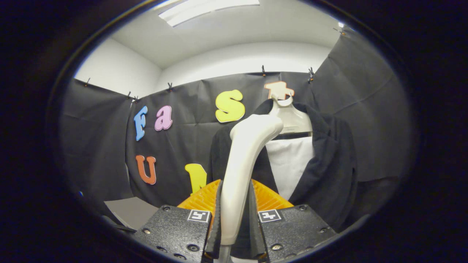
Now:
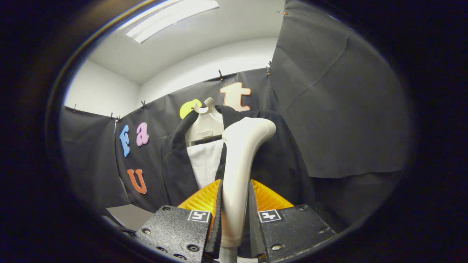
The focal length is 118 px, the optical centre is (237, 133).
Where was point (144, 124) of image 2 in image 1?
[168, 108]
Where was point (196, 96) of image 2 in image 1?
[236, 87]
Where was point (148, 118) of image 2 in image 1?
[174, 102]
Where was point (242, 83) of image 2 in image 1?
[286, 83]
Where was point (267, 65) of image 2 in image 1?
[310, 71]
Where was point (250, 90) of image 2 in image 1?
[294, 91]
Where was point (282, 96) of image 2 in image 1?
[325, 103]
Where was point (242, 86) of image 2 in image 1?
[286, 86]
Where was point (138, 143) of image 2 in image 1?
[157, 127]
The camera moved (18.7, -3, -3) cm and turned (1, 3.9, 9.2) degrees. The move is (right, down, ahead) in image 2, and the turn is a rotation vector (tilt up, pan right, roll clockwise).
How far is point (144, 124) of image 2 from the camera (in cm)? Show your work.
Same point in image 1: (168, 108)
Lens distortion: too large to triangulate
Depth ≈ 79.7 cm
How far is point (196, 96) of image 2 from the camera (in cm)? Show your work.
Same point in image 1: (236, 87)
Lens distortion: too large to triangulate
Depth ≈ 77.1 cm
